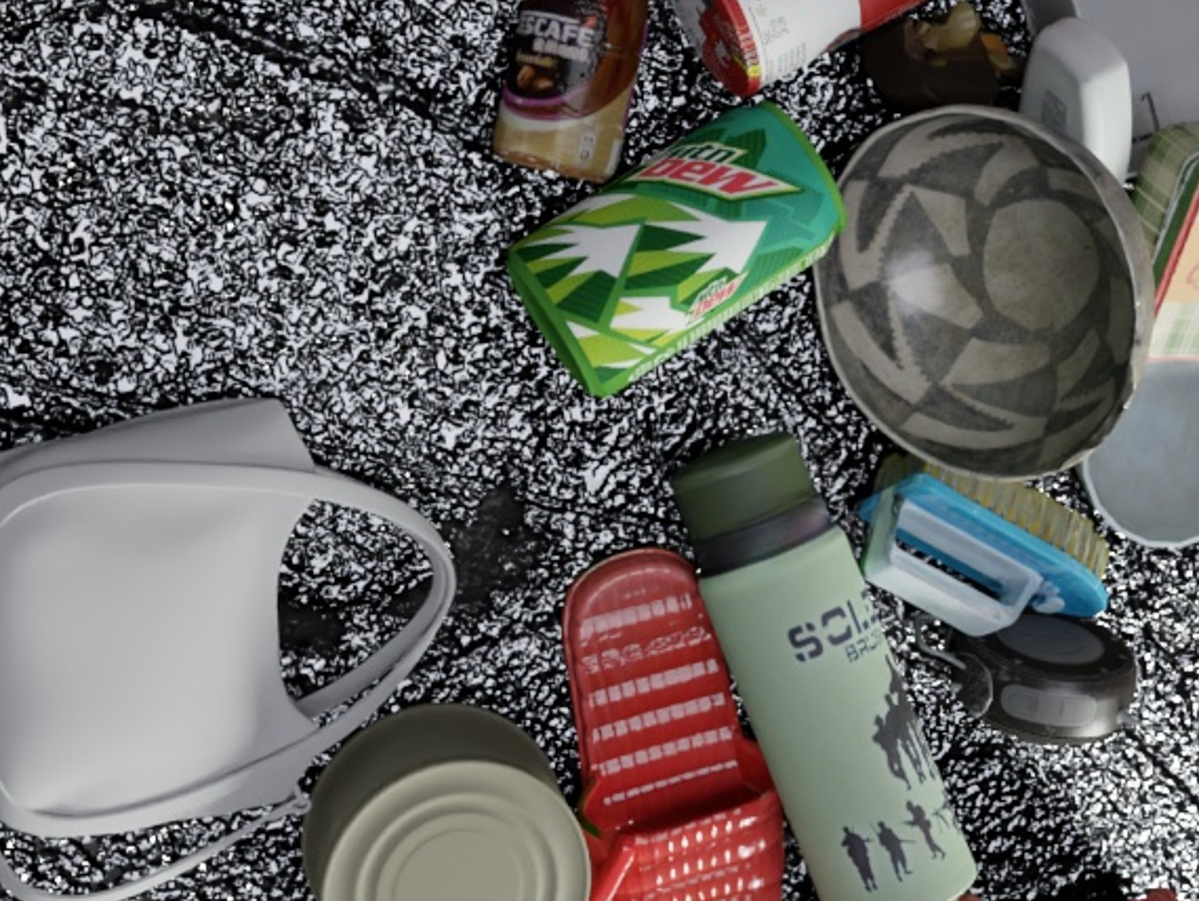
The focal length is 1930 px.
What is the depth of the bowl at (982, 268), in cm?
92.4
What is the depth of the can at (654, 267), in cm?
90.0
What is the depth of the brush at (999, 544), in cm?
96.5
